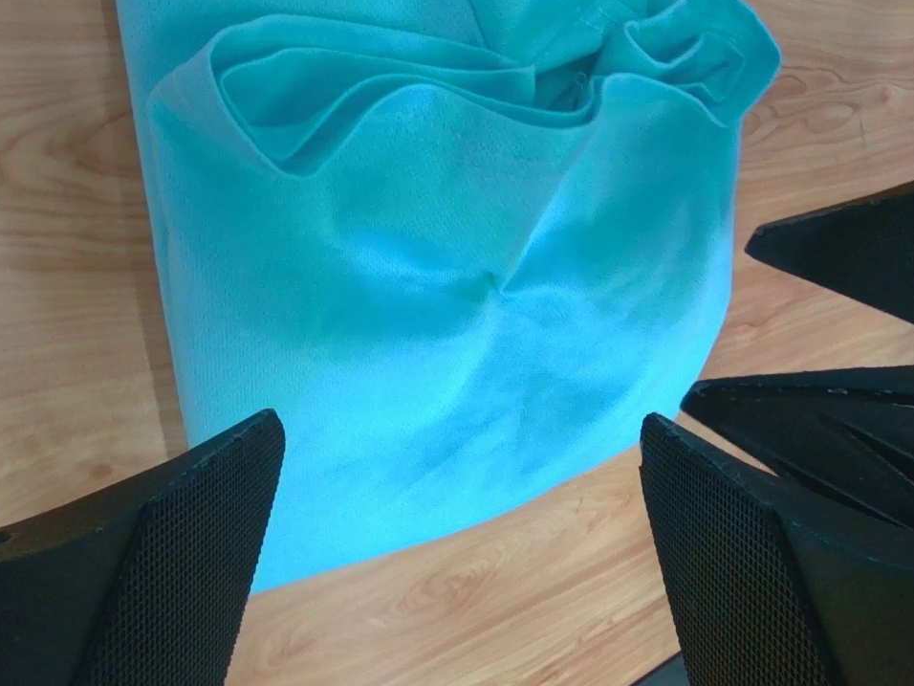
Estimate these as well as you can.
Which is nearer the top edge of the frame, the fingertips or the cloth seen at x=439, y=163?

the cloth seen at x=439, y=163

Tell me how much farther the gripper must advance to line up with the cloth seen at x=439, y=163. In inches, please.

3.3 inches

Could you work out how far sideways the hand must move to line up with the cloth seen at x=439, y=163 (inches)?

0.3 inches to the left

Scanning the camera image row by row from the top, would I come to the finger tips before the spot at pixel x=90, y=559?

yes

